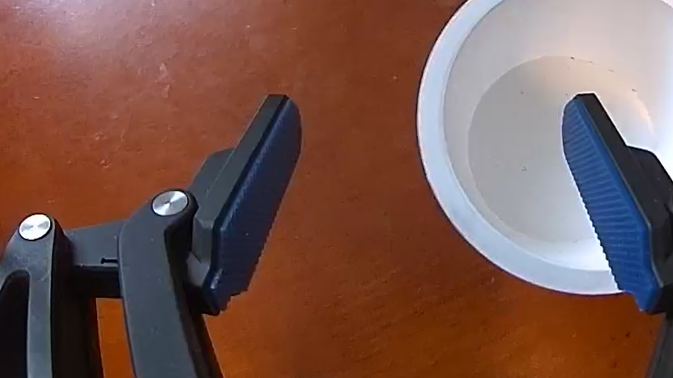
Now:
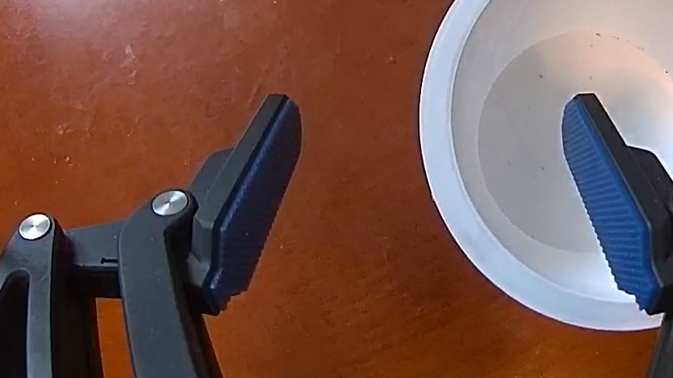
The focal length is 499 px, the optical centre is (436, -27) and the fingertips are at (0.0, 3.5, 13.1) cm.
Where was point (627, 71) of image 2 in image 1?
[599, 90]
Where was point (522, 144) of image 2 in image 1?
[506, 149]
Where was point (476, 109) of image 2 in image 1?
[466, 118]
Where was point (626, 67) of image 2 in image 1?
[598, 86]
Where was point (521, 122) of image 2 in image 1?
[505, 131]
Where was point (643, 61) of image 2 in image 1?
[613, 82]
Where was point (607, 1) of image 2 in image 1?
[581, 29]
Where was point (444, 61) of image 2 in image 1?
[436, 77]
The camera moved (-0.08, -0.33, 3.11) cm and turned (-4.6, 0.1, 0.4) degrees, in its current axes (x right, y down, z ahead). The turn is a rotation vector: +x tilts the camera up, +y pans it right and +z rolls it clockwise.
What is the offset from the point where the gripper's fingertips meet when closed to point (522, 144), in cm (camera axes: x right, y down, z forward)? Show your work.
Match in image 1: (506, 149)
Lens distortion: small
Without the rotation = (506, 149) rotated by (4.6, -0.1, -0.4) degrees = (504, 105)
Shift in y = 105 − 144 = -39 px
Pixels from centre = 105 − (-27) = 132 px
Depth = (focal length × move down − pixels from centre × move ahead) ÷ shift = (499 × (-0.33) − 132 × 3.11) ÷ (-39) = (-164.67 − 410.52) ÷ (-39) = -575.19 ÷ (-39) = 14.7 cm
Right of the camera ≈ 2.7 cm
Down from the camera ≈ 5.4 cm
Offset = (right, down, depth) − fingertips = (2.7, 5.4, 14.7) − (0.0, 3.5, 13.1) = (2.7, 1.9, 1.6) cm
Is that point where the fingertips would close? no
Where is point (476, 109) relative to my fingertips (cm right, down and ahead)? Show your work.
Match in image 1: (466, 118)
Lens distortion: small
Without the rotation = (466, 118) rotated by (4.6, -0.1, -0.4) degrees = (465, 75)
Shift in y = 75 − 109 = -34 px
Pixels from centre = 75 − (-27) = 102 px
Depth = (focal length × move down − pixels from centre × move ahead) ÷ shift = (499 × (-0.33) − 102 × 3.11) ÷ (-34) = (-164.67 − 317.22) ÷ (-34) = -481.89 ÷ (-34) = 14.2 cm
Right of the camera = (x − centre x) × depth ÷ focal length = (476 − 436) × 14.2 ÷ 499 = 1.1 cm
Down from the camera = (y − centre y) × depth ÷ focal length = (109 − (-27)) × 14.2 ÷ 499 = 3.9 cm
Offset = (right, down, depth) − fingertips = (1.1, 3.9, 14.2) − (0.0, 3.5, 13.1) = (1.1, 0.4, 1.1) cm
Is that point where the fingertips would close? maybe
